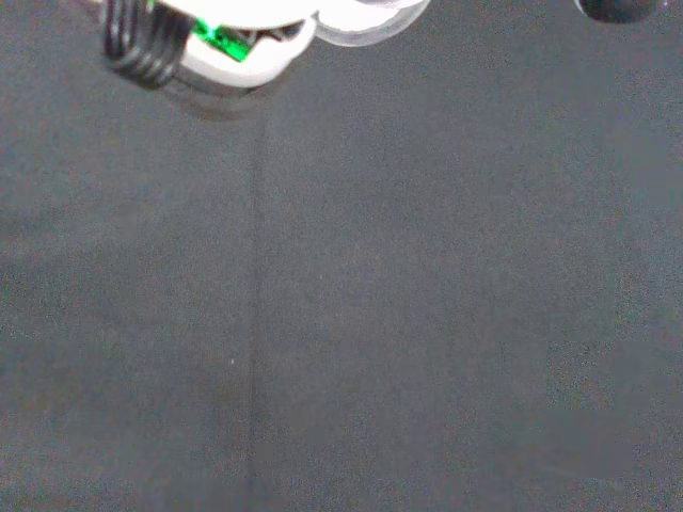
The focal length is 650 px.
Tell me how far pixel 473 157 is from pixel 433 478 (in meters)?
0.19

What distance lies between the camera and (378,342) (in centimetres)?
29.2

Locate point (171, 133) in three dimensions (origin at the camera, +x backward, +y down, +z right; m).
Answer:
(-0.314, -0.059, -0.083)

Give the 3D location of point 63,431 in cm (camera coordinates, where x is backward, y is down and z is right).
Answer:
(-23.3, 6.2, -9.9)

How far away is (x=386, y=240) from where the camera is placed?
12.70 inches

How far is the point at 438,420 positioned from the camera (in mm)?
281

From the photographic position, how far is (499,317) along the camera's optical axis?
320mm

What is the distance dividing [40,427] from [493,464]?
0.588 feet

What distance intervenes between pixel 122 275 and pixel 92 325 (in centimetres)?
2.5

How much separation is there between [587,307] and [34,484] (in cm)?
26.5

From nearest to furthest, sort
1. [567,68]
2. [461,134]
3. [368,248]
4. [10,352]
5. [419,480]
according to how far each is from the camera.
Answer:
[10,352] < [419,480] < [368,248] < [461,134] < [567,68]

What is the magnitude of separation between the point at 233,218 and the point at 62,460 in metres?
0.12

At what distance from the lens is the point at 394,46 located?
1.316ft

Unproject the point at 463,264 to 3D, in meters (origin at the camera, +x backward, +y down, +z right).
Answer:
(-0.330, 0.004, 0.060)

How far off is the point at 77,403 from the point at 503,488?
0.567ft

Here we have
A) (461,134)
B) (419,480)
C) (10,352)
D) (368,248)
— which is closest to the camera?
(10,352)

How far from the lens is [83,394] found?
0.791 ft

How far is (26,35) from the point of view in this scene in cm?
31.6

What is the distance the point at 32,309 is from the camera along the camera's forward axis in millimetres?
251

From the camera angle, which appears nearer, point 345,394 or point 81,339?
point 81,339

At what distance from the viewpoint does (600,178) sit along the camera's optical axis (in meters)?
0.40
